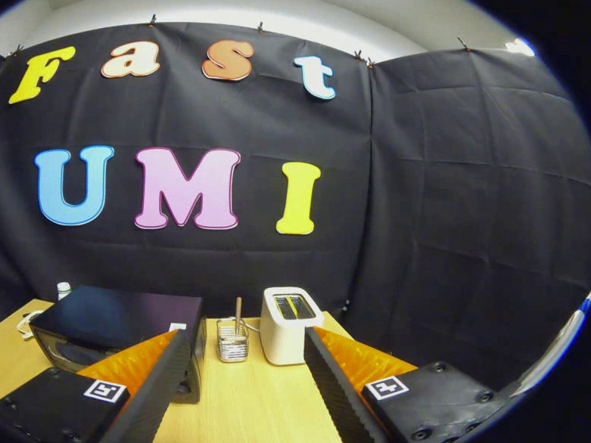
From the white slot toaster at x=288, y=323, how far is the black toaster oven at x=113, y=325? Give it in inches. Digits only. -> 14.3
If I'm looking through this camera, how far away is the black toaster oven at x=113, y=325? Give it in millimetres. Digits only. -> 315
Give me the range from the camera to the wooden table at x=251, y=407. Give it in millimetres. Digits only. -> 349
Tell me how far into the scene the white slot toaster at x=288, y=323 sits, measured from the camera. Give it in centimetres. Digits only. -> 50.6
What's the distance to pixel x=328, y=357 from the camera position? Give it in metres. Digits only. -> 0.103
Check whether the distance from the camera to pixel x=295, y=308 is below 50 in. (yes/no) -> yes
